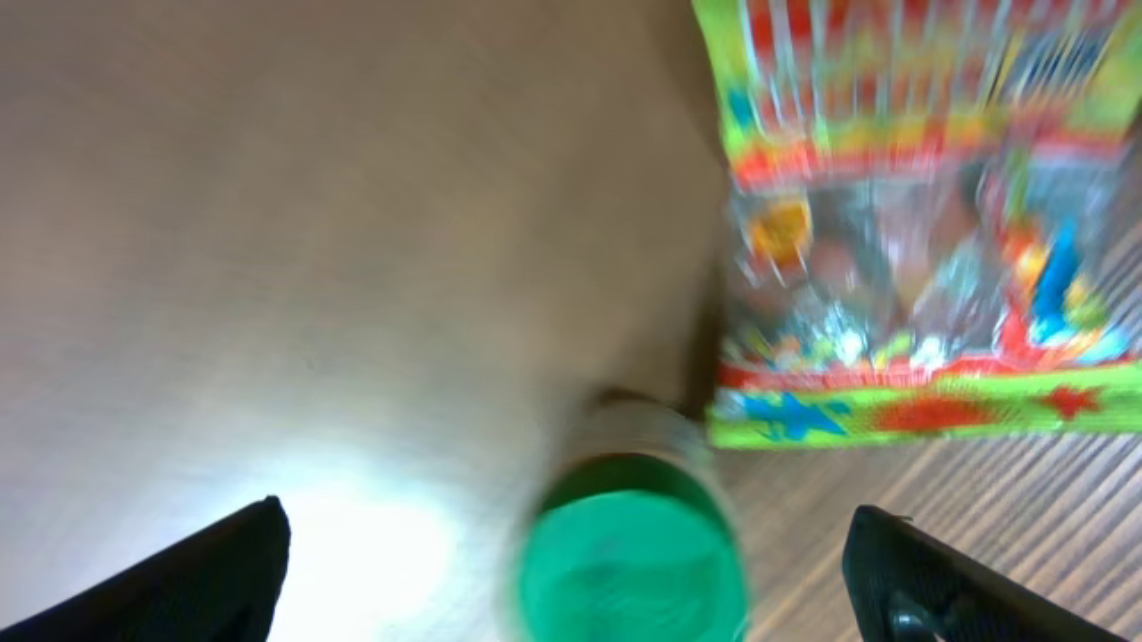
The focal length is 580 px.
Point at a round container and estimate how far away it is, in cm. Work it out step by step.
Location: (632, 573)
Endpoints: (532, 521), (728, 521)
Span in pixels = 728 - 532 = 196 px
True span: about 5.4 cm
Depth = focal length * true span / span in pixels = 580 * 5.4 / 196 = 16.0 cm
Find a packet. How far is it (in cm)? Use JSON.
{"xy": [925, 116], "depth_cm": 18.3}
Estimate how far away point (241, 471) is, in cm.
27.0
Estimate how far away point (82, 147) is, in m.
0.256
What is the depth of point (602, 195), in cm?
22.8
